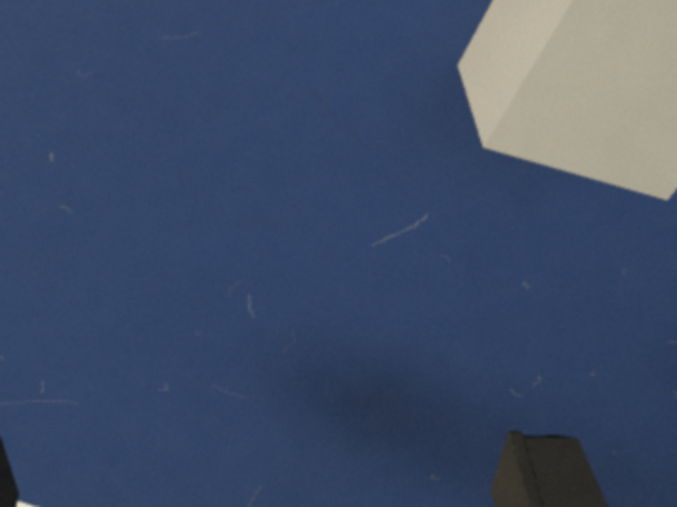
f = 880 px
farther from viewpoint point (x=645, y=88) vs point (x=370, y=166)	point (x=370, y=166)
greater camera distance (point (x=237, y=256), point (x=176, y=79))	point (x=237, y=256)
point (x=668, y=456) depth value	0.199m
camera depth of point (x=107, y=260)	0.152m
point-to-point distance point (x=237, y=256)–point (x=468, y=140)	0.044m
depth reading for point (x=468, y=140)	0.140m
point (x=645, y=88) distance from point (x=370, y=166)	0.045m
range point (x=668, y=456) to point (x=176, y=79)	0.137m
